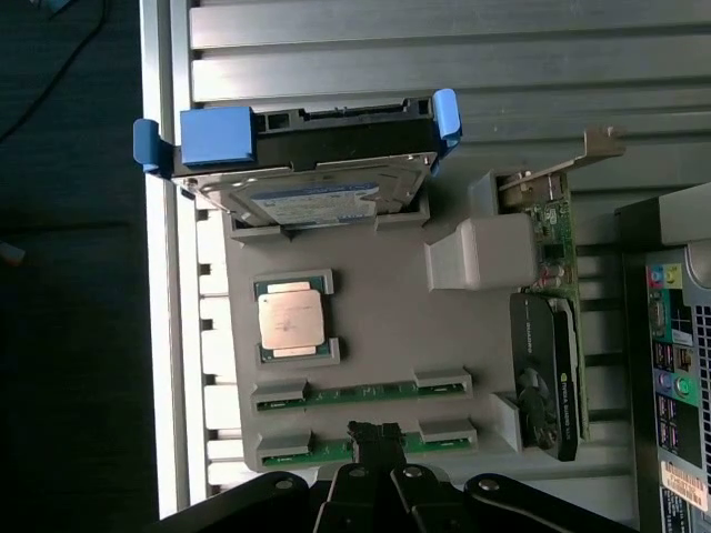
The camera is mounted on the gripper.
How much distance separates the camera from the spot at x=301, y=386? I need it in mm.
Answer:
293 millimetres from the camera.
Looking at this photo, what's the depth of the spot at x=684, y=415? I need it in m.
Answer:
0.27 metres.
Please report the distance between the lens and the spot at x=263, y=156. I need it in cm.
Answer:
16 centimetres.
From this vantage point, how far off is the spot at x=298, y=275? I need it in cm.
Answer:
About 30 centimetres from the camera.
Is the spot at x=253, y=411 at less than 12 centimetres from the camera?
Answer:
No
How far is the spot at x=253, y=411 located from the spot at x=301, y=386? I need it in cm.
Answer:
That's roughly 3 centimetres.
